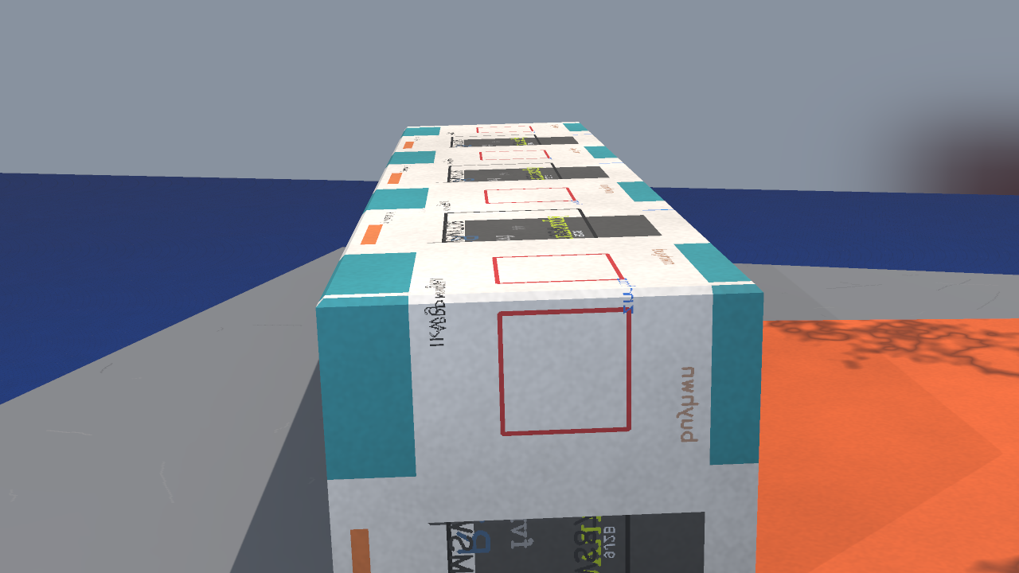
Relative to the camera, the surface at (840, 241) is deeper than the box at (536, 368) by 328.7 centimeters.
The distance from the camera to the surface at (714, 430) comes out to 12.5 centimeters.
The estimated depth of the surface at (322, 450) from the camera is 18.2 centimeters.
Of the surface at (424, 486) and the surface at (907, 214), nearest the camera position is the surface at (424, 486).
In camera coordinates, the surface at (388, 552) has a depth of 12.6 centimeters.
